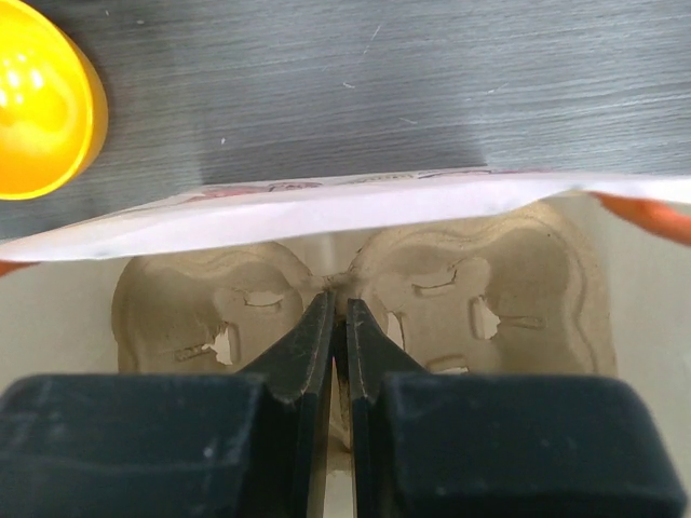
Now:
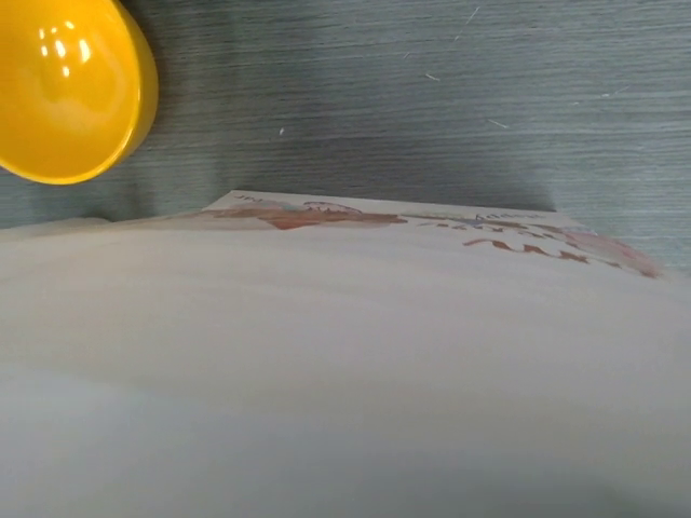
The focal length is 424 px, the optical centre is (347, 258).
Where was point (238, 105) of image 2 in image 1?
[182, 120]
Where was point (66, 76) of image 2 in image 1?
[20, 103]
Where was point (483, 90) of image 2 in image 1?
[392, 93]
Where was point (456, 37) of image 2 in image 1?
[364, 51]
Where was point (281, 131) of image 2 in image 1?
[222, 140]
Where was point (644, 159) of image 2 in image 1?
[529, 141]
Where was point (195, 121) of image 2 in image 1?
[144, 137]
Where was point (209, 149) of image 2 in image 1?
[159, 161]
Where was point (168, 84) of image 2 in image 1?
[117, 106]
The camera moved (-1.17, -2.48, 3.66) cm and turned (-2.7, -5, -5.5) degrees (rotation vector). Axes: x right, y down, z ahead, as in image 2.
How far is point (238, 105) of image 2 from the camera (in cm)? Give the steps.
In image 1: (182, 120)
Lens distortion: small
Corrected for the turn = (182, 120) rotated by (2.7, 5, 5.5) degrees = (235, 88)
Parallax in y = 88 − 105 = -17 px
Pixels from centre = 88 − 258 = -170 px
Depth = (focal length × move down − pixels from centre × move ahead) / parallax = (424 × (-2.48) − (-170) × 3.66) / (-17) = (-1051.52 − (-622.2)) / (-17) = -429.32 / (-17) = 25.3 cm
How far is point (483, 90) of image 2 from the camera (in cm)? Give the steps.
In image 1: (392, 93)
Lens distortion: small
Corrected for the turn = (392, 93) rotated by (2.7, 5, 5.5) degrees = (448, 74)
Parallax in x = 448 − 483 = -35 px
Pixels from centre = 448 − 347 = 101 px
Depth = (focal length × move right − pixels from centre × move ahead) / parallax = (424 × (-1.17) − 101 × 3.66) / (-35) = (-496.08 − 369.66) / (-35) = -865.74 / (-35) = 24.7 cm
